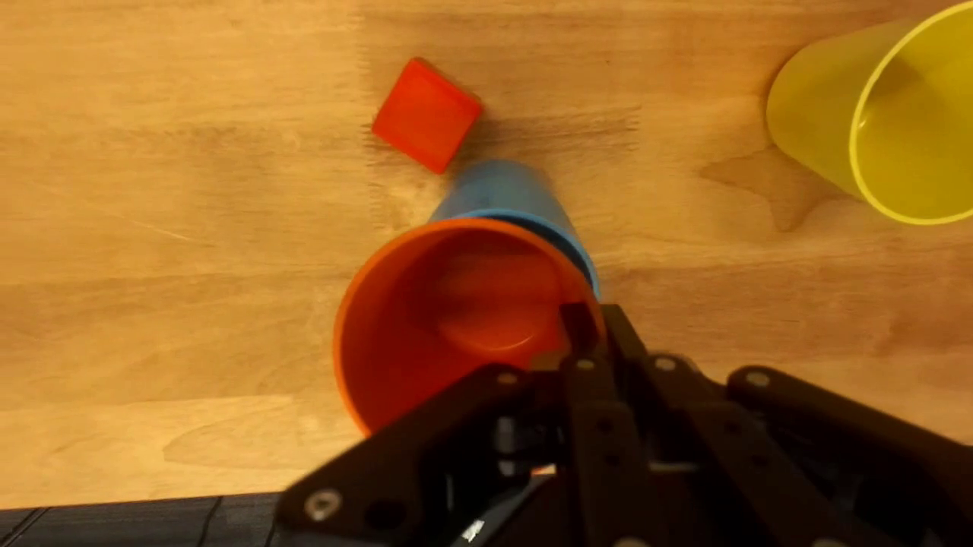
Which way should the camera pan to push the yellow cup seen at (x=890, y=158) further from the centre of the view, right or left?
Answer:
left
Does the yellow cup seen at (x=890, y=158) fall inside the left half of the frame?
Answer:
no
Splitting the image down the middle, would the right piece hold less or more of the inner cup seen at (x=914, y=115) than the left piece?
Answer:
more
Say someone nudges the inner cup seen at (x=914, y=115) straight toward the middle of the picture. Would it slide left or right?
Answer:
left
